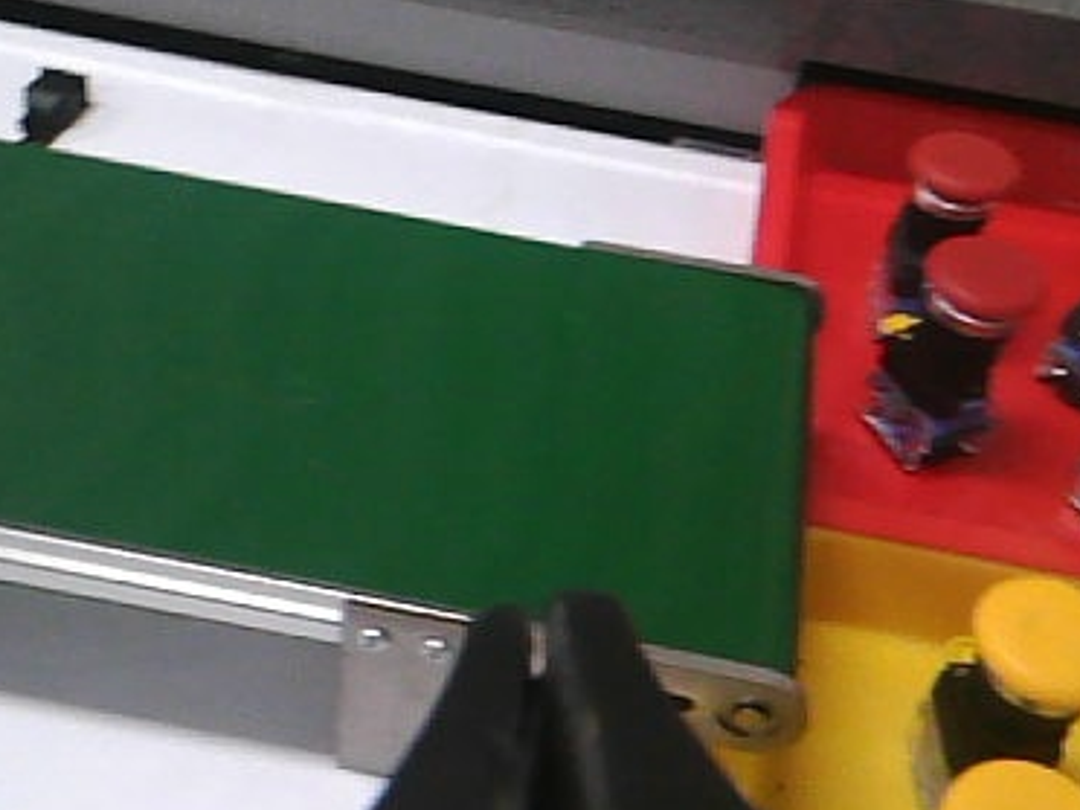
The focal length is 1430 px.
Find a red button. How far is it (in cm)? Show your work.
Position in the image: (956, 166)
Opposite edges: (909, 154), (1013, 180)
Size in the image = √((1013 - 909)² + (180 - 154)²) = 107 px
Actual size ≈ 3.5 cm
Depth = focal length × actual size / size in the image = 1430 × 3.5 / 107 = 46.8 cm
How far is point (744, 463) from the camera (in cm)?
39.1
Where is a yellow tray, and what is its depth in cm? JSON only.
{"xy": [884, 605], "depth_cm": 43.1}
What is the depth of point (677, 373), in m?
0.42
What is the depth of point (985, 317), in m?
0.44
